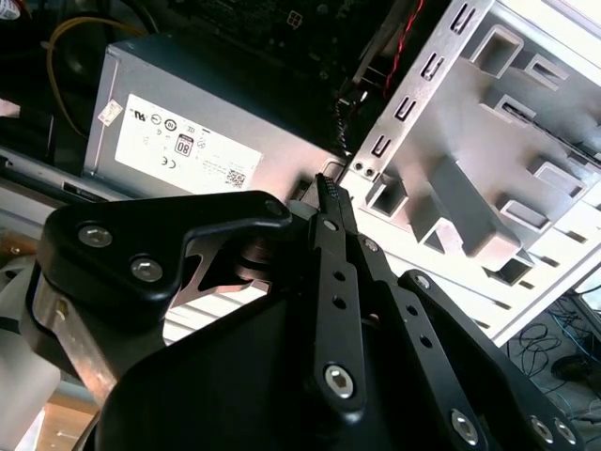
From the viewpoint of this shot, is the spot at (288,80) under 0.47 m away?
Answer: yes
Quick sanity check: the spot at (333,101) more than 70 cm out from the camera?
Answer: no
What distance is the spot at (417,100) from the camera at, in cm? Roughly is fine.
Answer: I'd say 18 cm.
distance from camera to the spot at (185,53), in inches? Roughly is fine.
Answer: It's roughly 9 in from the lens.
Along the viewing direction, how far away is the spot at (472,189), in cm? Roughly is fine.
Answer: Estimated at 31 cm.
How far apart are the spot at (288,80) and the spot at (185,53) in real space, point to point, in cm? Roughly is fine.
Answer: About 10 cm.
